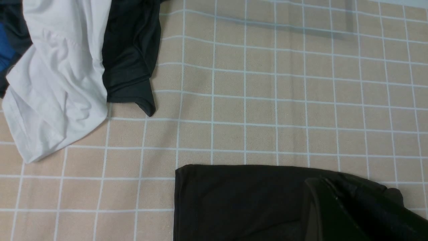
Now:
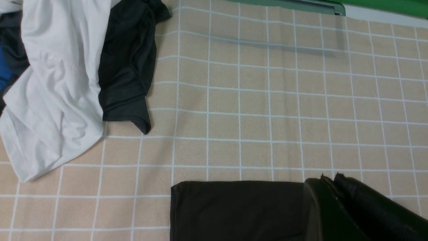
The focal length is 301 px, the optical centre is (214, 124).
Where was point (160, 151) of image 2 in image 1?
[165, 133]
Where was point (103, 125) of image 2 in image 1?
[107, 106]
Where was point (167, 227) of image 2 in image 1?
[171, 209]
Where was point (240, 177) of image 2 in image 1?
[244, 161]
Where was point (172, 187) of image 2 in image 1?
[176, 170]
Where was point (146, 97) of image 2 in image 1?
[151, 79]
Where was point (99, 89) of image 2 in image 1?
[102, 69]
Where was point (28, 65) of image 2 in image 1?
[31, 43]
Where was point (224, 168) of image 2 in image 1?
[228, 151]
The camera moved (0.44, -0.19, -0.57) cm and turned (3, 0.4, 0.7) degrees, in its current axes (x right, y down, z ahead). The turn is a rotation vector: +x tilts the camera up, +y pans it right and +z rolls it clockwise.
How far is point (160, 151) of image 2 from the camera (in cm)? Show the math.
In image 1: (165, 133)
Lens distortion: small
Corrected for the turn = (165, 133) rotated by (-3, -0.4, -0.7) degrees = (163, 149)
Parallax in x = 163 − 160 = 3 px, too small to triangulate
Depth by eye ≈ 41.3 cm
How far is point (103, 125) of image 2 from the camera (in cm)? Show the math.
In image 1: (107, 106)
Lens distortion: small
Corrected for the turn = (107, 106) rotated by (-3, -0.4, -0.7) degrees = (105, 123)
Parallax in x = 105 − 103 = 2 px, too small to triangulate
Depth by eye ≈ 40.7 cm
